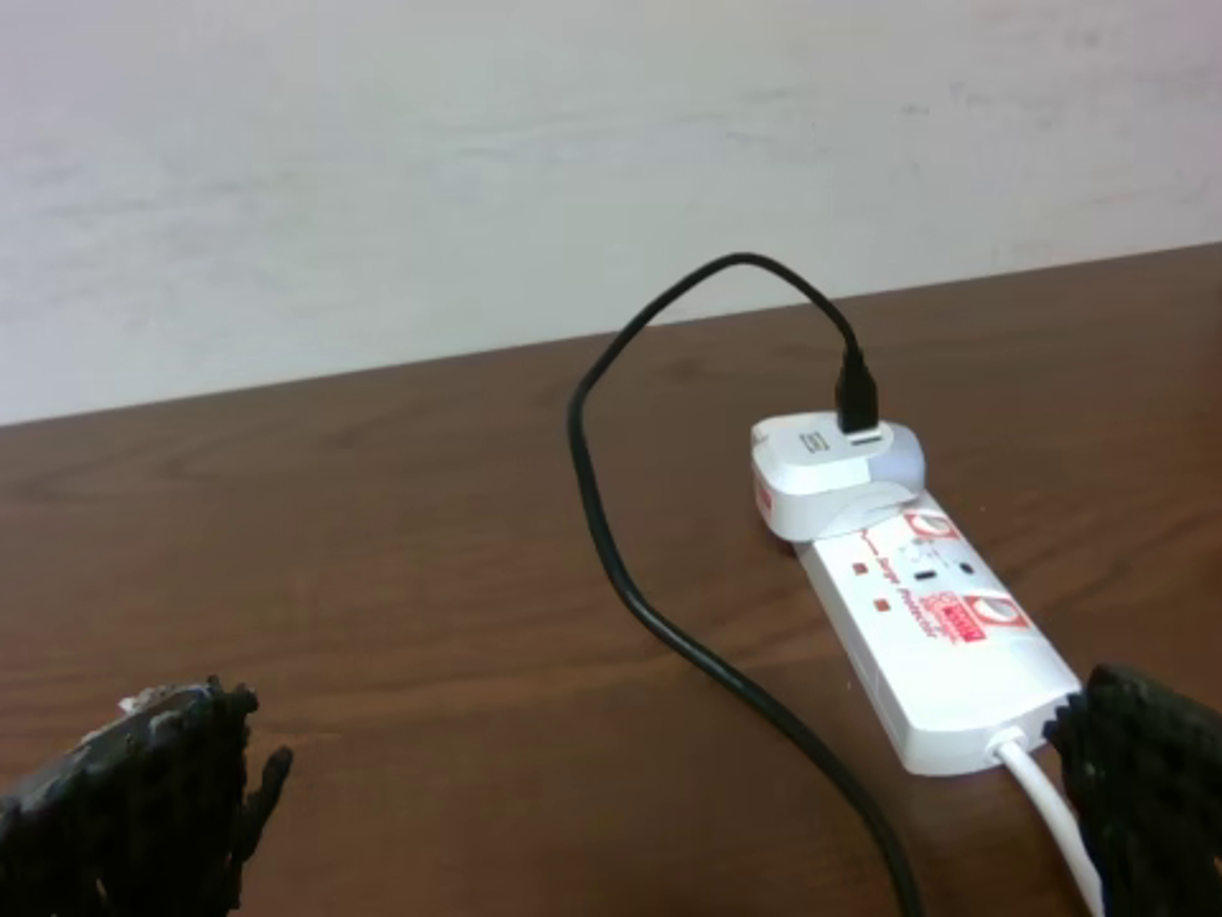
the white adapter at <838, 480> span across: 2.7 inches
the white adapter at <838, 480> range from camera: 13.3 inches
